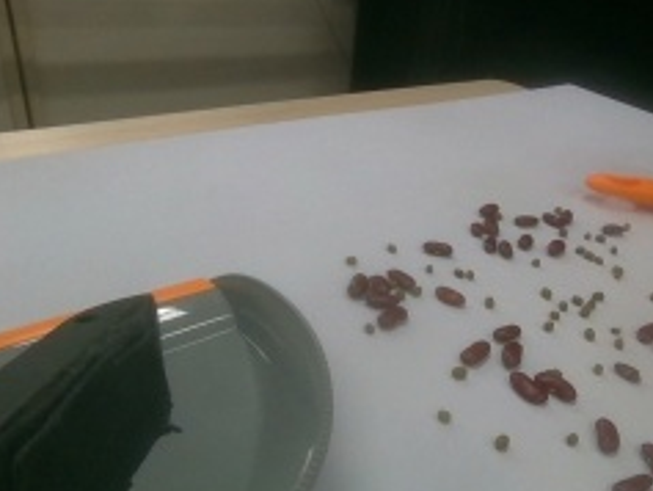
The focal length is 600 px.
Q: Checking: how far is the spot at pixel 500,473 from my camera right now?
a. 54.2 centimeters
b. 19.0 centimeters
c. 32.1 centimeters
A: b.
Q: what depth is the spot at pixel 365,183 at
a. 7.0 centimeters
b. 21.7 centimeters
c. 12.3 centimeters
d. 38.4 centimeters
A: d.
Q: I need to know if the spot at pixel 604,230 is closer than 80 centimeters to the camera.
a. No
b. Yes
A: b.
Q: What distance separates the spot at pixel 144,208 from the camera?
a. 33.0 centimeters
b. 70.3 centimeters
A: a.
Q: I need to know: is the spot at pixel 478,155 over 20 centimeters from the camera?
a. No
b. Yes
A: b.
